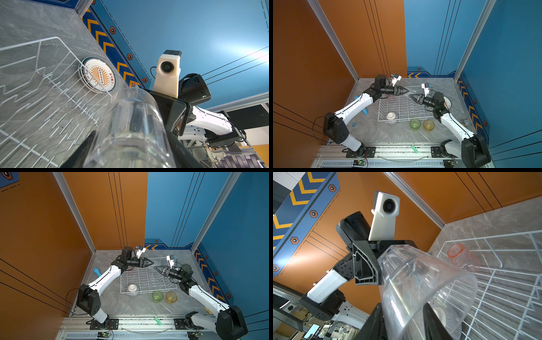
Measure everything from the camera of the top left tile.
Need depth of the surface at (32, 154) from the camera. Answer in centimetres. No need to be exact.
23 centimetres from the camera.

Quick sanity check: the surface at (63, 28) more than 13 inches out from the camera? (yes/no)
yes

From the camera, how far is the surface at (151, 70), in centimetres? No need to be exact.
I'd estimate 68 centimetres.

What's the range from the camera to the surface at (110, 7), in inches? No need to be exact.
Depth: 23 inches.

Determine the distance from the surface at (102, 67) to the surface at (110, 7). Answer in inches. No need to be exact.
Roughly 14 inches in a straight line.

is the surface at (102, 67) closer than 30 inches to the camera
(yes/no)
yes

